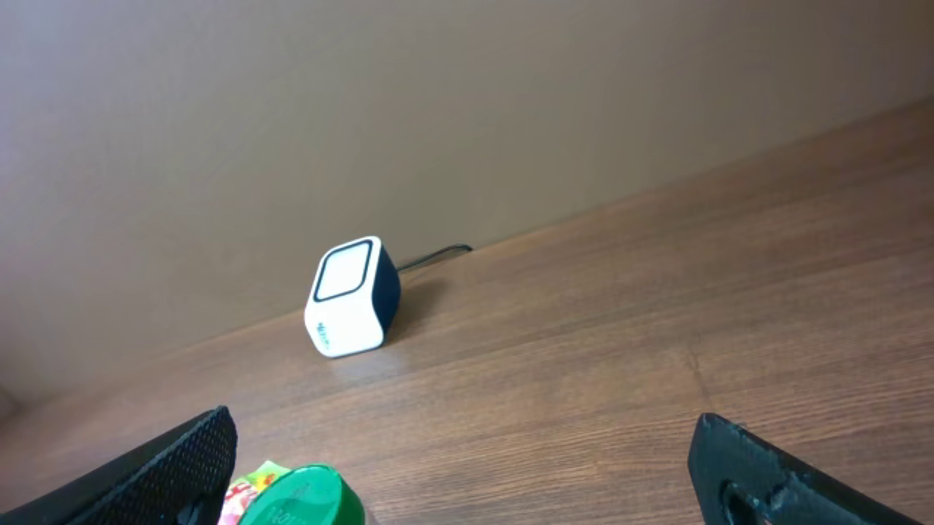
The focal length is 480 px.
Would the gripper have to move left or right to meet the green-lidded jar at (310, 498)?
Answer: I'm going with left.
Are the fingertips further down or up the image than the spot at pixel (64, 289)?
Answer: The fingertips are further down in the image.
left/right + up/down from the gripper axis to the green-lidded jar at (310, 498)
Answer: The gripper should go 3.1 in to the left and 5.4 in down.
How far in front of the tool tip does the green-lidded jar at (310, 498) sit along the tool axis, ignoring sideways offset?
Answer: About 3.7 in along the axis.
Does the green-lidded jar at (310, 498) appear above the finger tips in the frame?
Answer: No.
